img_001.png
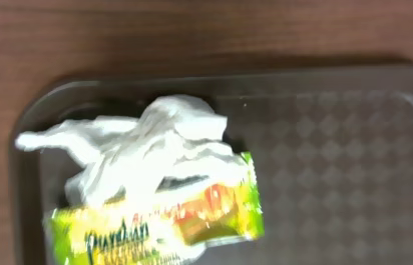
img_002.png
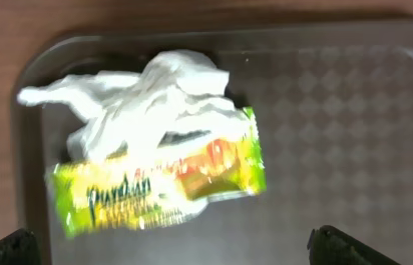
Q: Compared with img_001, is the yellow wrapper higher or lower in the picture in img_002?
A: higher
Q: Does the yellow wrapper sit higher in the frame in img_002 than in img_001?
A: yes
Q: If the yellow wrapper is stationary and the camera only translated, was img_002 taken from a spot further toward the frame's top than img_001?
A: no
